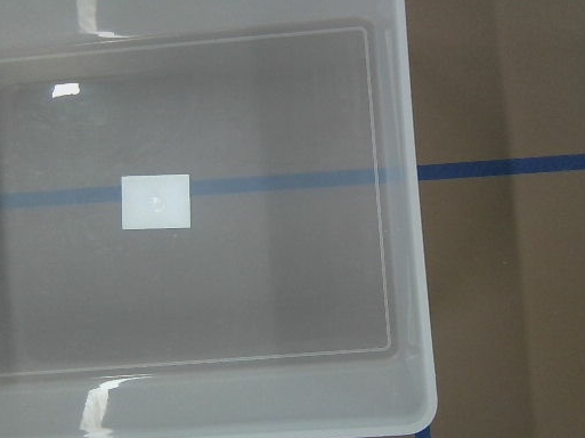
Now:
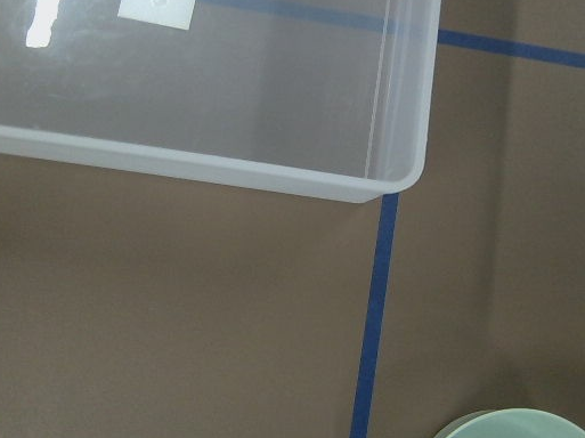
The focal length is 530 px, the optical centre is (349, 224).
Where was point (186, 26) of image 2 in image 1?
[187, 224]
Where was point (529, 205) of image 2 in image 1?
[556, 325]
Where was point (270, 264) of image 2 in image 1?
hidden
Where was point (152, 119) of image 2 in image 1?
[177, 322]
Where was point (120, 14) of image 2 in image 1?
[124, 227]
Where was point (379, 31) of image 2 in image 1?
[371, 183]
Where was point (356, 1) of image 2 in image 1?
[343, 158]
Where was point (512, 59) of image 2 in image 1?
[512, 179]
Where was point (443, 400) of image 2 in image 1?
out of view
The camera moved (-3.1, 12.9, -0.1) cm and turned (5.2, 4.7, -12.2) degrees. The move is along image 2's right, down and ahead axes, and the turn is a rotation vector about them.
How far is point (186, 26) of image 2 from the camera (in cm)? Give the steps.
Same point in image 1: (187, 224)
Lens distortion: small
Corrected for the turn = (187, 224) rotated by (-5.2, -4.7, 12.2) degrees = (137, 233)
Shift in y = 233 - 26 = 207 px
Pixels from centre = 233 - 224 = 9 px
Depth = (focal length * move down - pixels from centre * move ahead) / shift = (530 * 12.9 - 9 * (-0.1)) / 207 = (6837 - (-0.9)) / 207 = 6837.9 / 207 = 33.0 cm
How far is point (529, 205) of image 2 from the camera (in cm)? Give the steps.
Same point in image 1: (556, 325)
Lens distortion: small
Corrected for the turn = (556, 325) rotated by (-5.2, -4.7, 12.2) degrees = (481, 409)
Shift in y = 409 - 205 = 204 px
Pixels from centre = 409 - 224 = 185 px
Depth = (focal length * move down - pixels from centre * move ahead) / shift = (530 * 12.9 - 185 * (-0.1)) / 204 = (6837 - (-18.5)) / 204 = 6855.5 / 204 = 33.6 cm
